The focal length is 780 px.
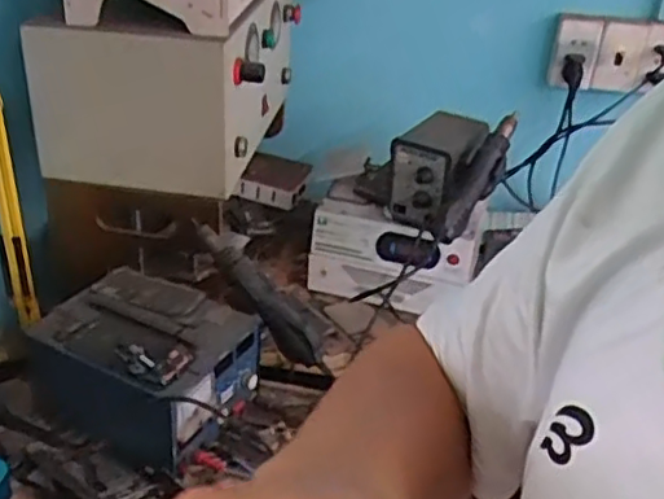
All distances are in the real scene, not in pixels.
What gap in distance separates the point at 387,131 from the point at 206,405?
83.1cm

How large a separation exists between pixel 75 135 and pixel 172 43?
13.55 inches

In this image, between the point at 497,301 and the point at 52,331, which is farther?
the point at 52,331

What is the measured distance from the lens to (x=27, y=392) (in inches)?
39.07

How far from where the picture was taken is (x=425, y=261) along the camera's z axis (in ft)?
3.548

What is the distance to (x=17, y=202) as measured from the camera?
112.1 centimetres

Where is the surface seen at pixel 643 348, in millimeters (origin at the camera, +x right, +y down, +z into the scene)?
(99, 31, 254)

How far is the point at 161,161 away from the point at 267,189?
0.226 m

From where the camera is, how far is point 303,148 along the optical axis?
4.721 ft

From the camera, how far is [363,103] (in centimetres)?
148.8

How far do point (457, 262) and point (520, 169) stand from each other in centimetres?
29.8

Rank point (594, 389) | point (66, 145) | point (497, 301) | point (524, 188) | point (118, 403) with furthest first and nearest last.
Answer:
point (524, 188)
point (66, 145)
point (118, 403)
point (497, 301)
point (594, 389)

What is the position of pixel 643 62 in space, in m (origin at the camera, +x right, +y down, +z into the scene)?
(0.509, -0.305, 1.292)

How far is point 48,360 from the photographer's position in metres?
0.920

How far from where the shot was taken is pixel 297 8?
1.264 meters

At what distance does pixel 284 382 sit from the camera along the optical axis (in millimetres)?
1063

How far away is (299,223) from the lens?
1380 mm

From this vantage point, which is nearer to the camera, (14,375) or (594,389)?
(594,389)

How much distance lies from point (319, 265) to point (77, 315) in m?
0.415

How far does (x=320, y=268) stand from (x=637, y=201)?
3.157 ft

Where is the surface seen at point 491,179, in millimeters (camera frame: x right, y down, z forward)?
(220, -97, 1089)

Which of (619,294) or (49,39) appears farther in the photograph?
(49,39)

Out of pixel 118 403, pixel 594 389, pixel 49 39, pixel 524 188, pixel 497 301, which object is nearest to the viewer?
pixel 594 389
